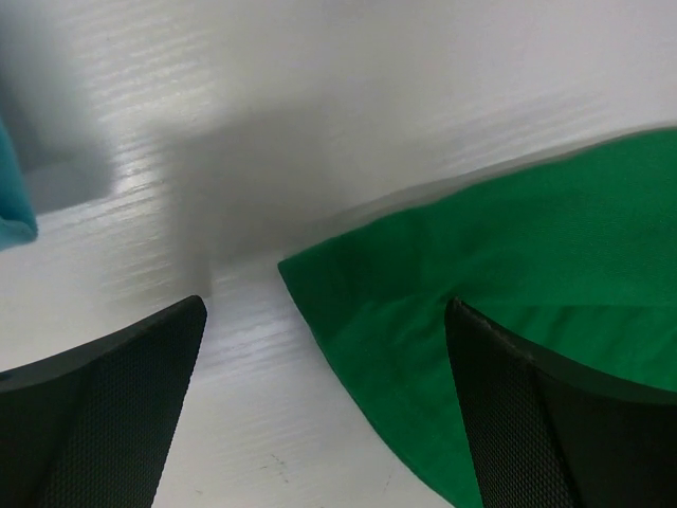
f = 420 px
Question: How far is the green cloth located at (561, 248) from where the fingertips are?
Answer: 0.098 m in a straight line.

